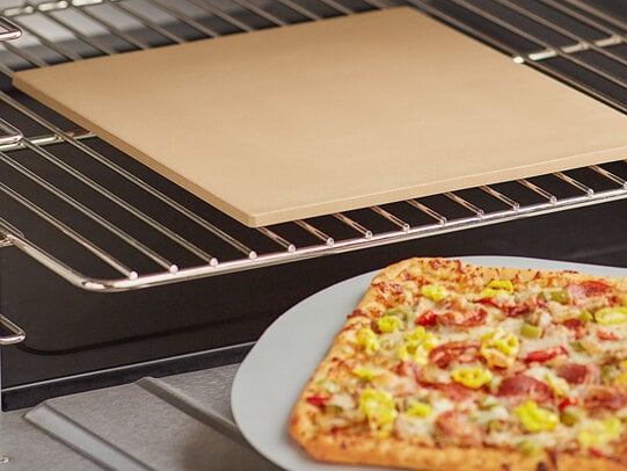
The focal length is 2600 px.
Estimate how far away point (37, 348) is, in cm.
182.9
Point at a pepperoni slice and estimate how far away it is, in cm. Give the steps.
Location: (525, 388)
Edge pixels: (500, 384), (552, 392)
Apparent size = √((552 - 500)² + (392 - 384)²) = 53 px
Physical size ≈ 3.3 cm
Depth = focal length × physical size / apparent size = 2600 × 3.3 / 53 = 161.9 cm
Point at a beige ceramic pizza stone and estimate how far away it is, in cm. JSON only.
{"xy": [334, 115], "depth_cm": 203.2}
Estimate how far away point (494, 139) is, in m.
1.96
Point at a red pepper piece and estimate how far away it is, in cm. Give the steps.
Location: (546, 354)
Edge pixels: (526, 359), (567, 349)
Apparent size = √((567 - 526)² + (359 - 349)²) = 42 px
Physical size ≈ 2.6 cm
Depth = focal length × physical size / apparent size = 2600 × 2.6 / 42 = 161.0 cm
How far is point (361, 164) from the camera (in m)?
1.92
